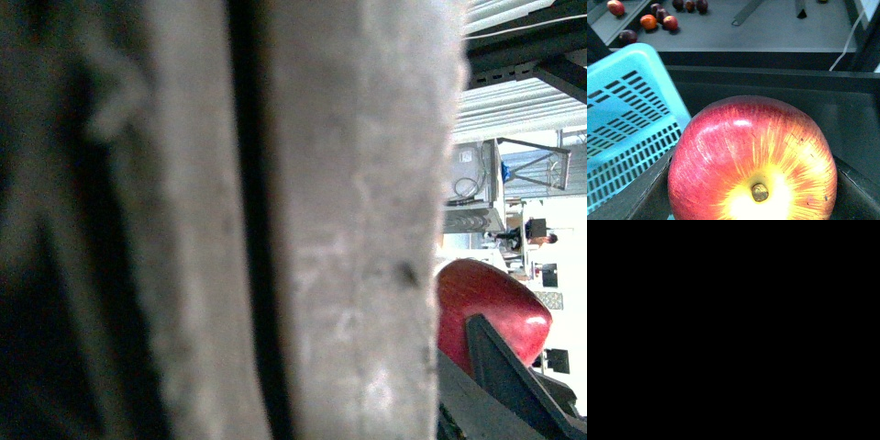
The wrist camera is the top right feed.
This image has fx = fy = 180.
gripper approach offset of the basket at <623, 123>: 9in
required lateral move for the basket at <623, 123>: left
